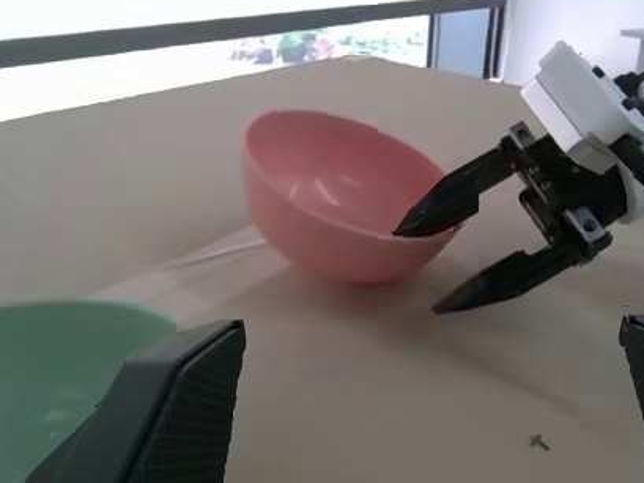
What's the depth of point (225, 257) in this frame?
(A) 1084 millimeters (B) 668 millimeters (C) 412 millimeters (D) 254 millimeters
C

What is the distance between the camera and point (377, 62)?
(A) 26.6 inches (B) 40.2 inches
B

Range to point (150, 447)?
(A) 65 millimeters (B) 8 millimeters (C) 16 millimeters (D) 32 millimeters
A

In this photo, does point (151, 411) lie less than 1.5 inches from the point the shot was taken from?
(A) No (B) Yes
A

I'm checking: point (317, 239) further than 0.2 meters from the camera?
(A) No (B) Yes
B

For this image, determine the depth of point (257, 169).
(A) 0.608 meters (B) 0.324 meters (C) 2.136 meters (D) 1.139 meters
B

